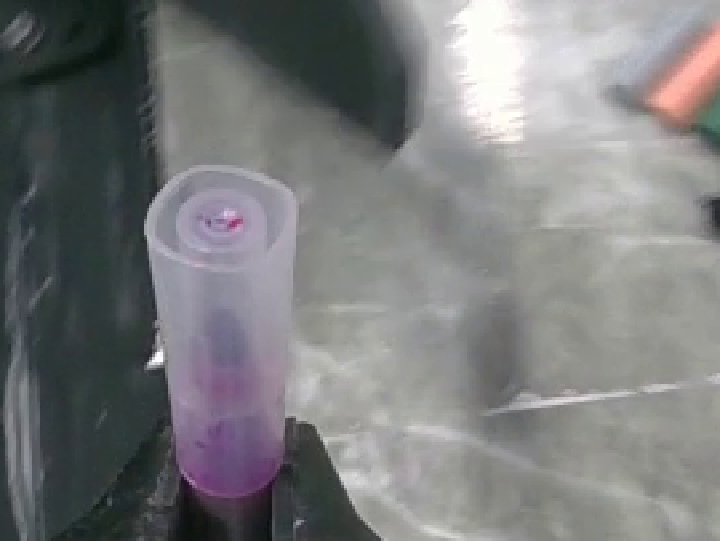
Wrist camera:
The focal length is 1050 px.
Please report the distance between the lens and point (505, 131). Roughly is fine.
Around 0.32 m
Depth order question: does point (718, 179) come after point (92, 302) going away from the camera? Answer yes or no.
No
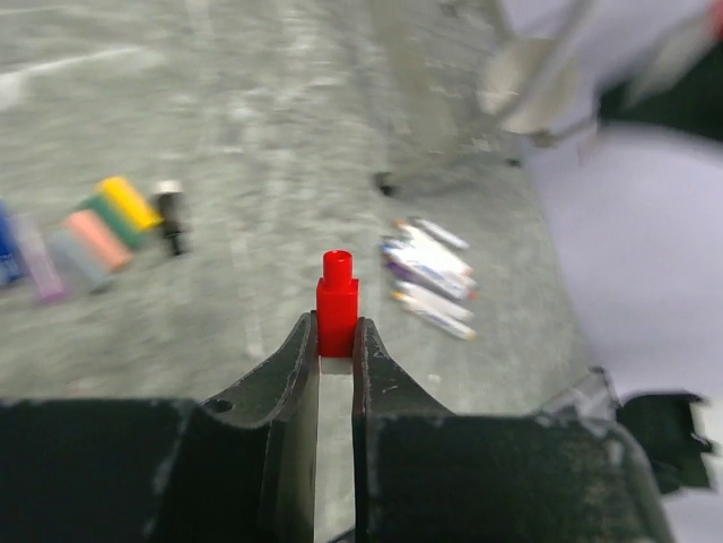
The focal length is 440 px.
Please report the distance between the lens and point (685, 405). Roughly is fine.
Around 0.40 m
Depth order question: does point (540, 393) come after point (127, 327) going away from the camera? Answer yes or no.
Yes
